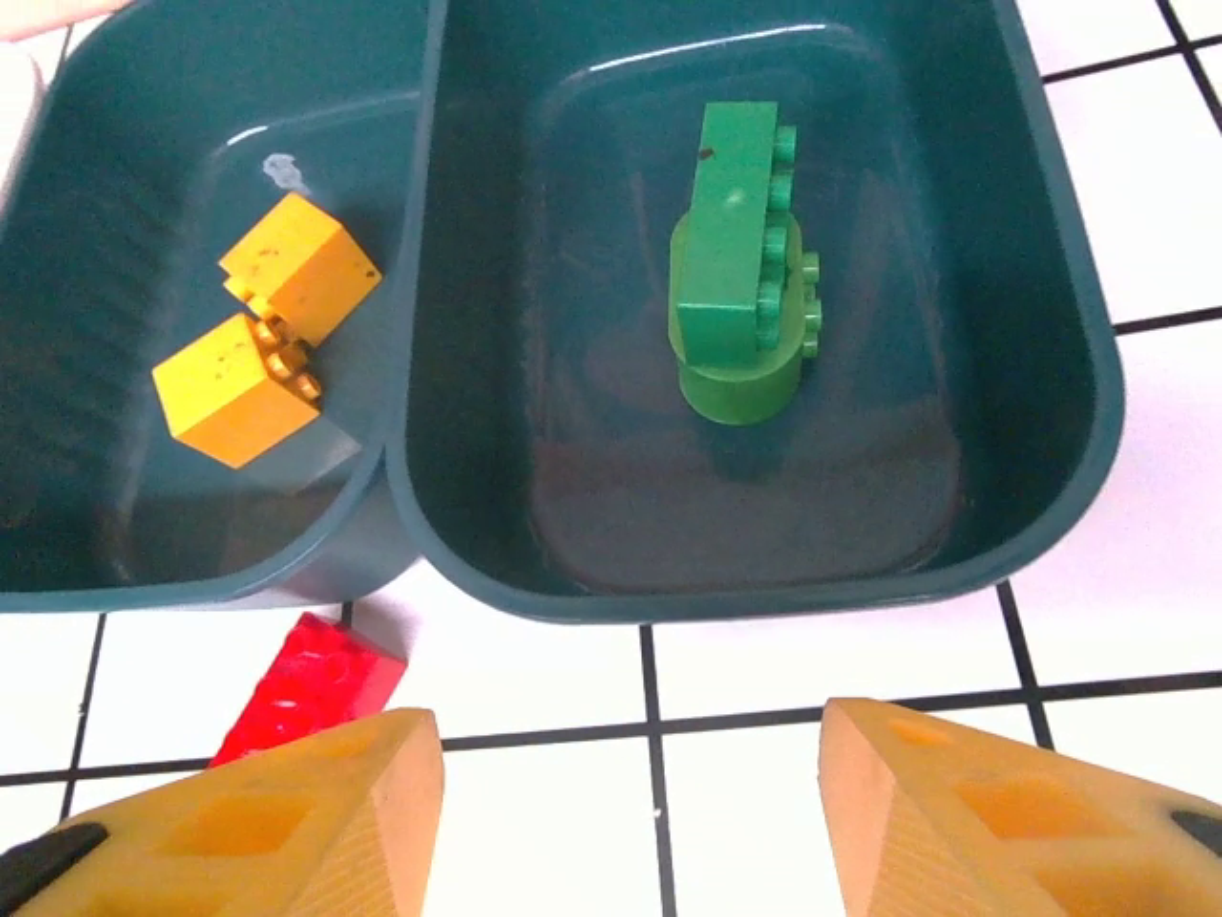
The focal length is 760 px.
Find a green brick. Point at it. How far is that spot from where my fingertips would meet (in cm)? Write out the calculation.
Where the fingertips would meet: at (627, 745), depth ~ 9.3 cm
Green brick: at (736, 268), depth ~ 18.2 cm
Forward = object depth - fingertip depth = 18.2 - 9.3 = 8.9 cm
Right of the fingertips ~ 2.8 cm
Down from the fingertips ~ -8.2 cm
Total distance = sqrt(forward**2 + right**2 + down**2) = sqrt(8.9**2 + 2.8**2 + (-8.2)**2) = 12.4 cm
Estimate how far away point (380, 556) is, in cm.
21.8
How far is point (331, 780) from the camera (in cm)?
7.1
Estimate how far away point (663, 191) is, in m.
0.274
